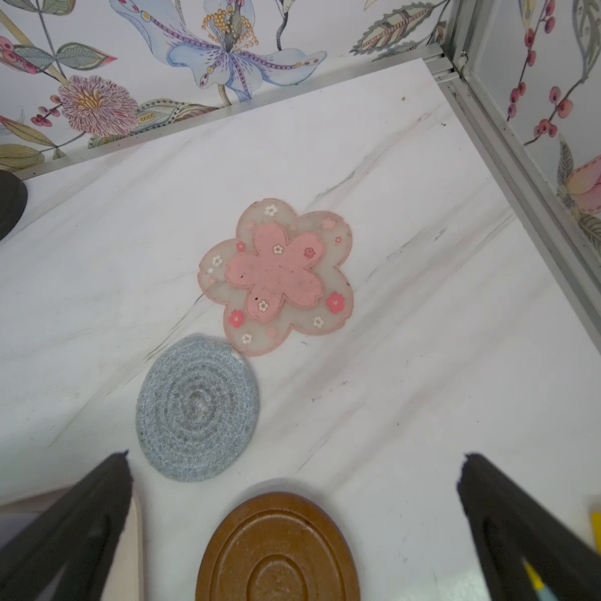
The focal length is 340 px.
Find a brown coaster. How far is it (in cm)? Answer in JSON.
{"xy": [277, 552], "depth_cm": 22.9}
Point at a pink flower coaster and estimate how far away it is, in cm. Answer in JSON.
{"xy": [277, 280], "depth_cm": 31.8}
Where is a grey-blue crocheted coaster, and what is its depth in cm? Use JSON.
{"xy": [197, 414], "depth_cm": 27.8}
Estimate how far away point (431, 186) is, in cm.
33.5
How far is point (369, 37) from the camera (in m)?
0.424
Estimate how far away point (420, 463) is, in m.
0.243
